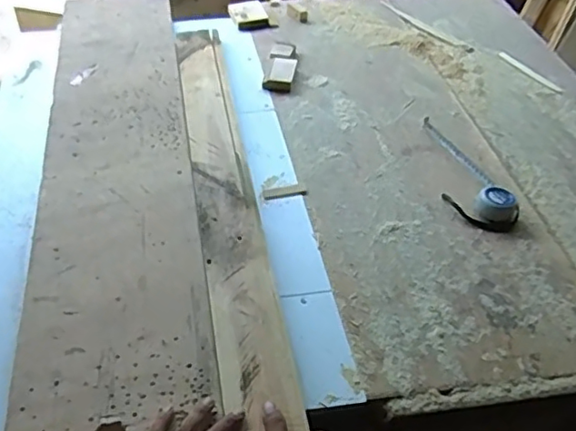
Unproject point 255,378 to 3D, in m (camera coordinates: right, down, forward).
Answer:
(-0.036, 0.183, 0.648)

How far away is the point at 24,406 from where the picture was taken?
0.61 metres

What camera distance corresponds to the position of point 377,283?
79.2 cm

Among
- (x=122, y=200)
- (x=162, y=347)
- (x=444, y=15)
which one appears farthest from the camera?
(x=444, y=15)

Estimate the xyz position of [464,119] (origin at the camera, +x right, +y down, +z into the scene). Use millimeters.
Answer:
(307, -166, 1091)

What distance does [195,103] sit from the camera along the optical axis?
105.6cm

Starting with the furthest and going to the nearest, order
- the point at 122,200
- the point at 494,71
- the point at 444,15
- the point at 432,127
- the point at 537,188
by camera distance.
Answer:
the point at 444,15 → the point at 494,71 → the point at 432,127 → the point at 537,188 → the point at 122,200

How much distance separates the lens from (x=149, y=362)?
664mm

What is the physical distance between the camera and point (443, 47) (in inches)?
50.09

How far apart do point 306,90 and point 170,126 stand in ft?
0.92

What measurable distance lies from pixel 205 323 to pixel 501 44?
3.063ft

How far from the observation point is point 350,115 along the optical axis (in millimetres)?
1084

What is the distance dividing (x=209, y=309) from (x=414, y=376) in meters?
0.26

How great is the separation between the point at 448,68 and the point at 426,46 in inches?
3.03

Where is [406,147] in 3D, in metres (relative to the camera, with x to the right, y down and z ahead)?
(0.195, -0.111, 1.021)

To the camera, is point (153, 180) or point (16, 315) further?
point (153, 180)

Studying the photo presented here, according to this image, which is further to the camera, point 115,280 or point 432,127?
point 432,127

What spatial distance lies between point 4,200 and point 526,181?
809mm

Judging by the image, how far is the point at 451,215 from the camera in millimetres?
896

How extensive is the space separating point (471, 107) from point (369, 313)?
1.775 ft

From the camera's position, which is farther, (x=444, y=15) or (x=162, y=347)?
(x=444, y=15)

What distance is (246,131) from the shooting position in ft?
3.33

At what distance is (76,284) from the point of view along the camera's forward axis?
29.18 inches
